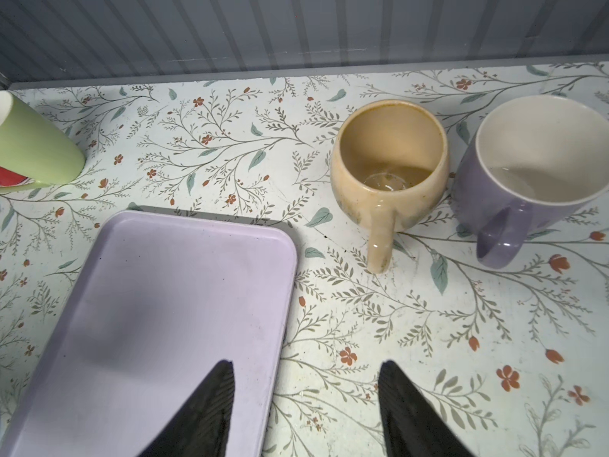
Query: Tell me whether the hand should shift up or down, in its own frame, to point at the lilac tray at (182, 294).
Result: Down
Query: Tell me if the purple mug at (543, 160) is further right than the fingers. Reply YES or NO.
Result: YES
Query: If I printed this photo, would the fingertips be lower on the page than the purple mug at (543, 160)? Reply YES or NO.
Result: YES
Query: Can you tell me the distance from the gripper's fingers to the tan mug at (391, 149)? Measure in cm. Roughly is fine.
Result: Around 22 cm
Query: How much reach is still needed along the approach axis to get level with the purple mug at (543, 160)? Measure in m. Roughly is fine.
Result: Around 0.16 m
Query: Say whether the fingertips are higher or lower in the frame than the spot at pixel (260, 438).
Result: Higher
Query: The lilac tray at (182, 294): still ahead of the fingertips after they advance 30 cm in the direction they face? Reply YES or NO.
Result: NO
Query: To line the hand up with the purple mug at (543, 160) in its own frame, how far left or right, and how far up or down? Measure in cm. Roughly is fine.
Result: Right: 21 cm / up: 3 cm
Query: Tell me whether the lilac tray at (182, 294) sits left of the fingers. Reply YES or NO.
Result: YES
